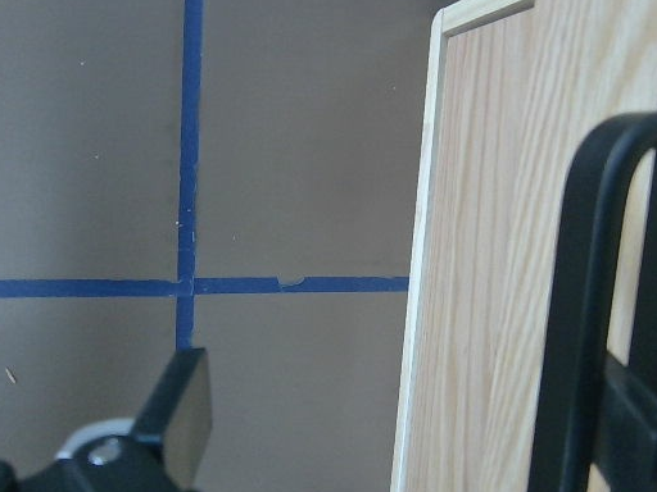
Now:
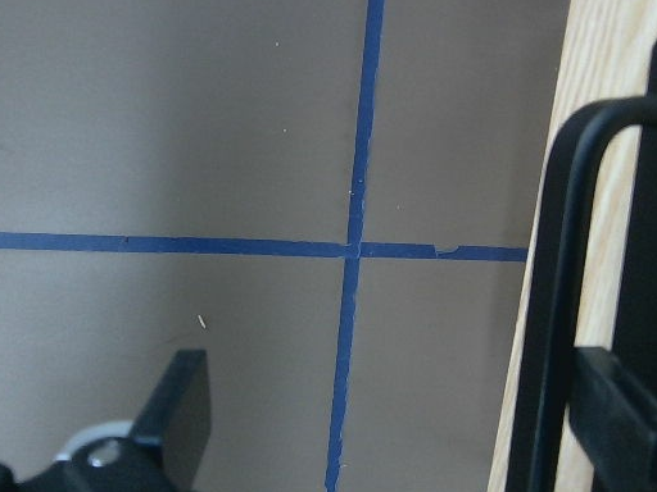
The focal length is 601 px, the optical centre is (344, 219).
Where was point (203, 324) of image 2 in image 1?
[12, 379]
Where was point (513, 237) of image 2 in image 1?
[365, 266]
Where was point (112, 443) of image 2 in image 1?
on the gripper
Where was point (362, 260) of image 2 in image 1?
[196, 298]
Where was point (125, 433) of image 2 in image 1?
on the gripper
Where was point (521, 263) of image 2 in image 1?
[379, 293]
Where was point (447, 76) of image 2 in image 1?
[278, 96]
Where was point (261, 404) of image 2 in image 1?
hidden
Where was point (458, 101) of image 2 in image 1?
[292, 123]
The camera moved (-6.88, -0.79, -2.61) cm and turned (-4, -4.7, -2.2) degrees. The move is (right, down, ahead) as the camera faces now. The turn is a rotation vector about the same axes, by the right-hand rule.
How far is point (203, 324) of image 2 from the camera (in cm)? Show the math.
Same point in image 1: (12, 379)
Lens distortion: small
Corrected for the turn = (12, 379) rotated by (4, 4.7, 2.2) degrees = (73, 318)
Disparity in x = 73 - 203 = -130 px
Pixels from centre = 73 - 344 = -271 px
Depth = (focal length * move right - pixels from centre * move ahead) / disparity = (601 * (-6.88) - (-271) * (-2.61)) / (-130) = (-4134.88 - 707.31) / (-130) = -4842.19 / (-130) = 37.2 cm
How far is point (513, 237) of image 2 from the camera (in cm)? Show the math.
Same point in image 1: (365, 266)
Lens distortion: small
Corrected for the turn = (365, 266) rotated by (4, 4.7, 2.2) degrees = (413, 226)
Disparity in x = 413 - 513 = -100 px
Pixels from centre = 413 - 344 = 69 px
Depth = (focal length * move right - pixels from centre * move ahead) / disparity = (601 * (-6.88) - 69 * (-2.61)) / (-100) = (-4134.88 - (-180.09)) / (-100) = -3954.79 / (-100) = 39.5 cm
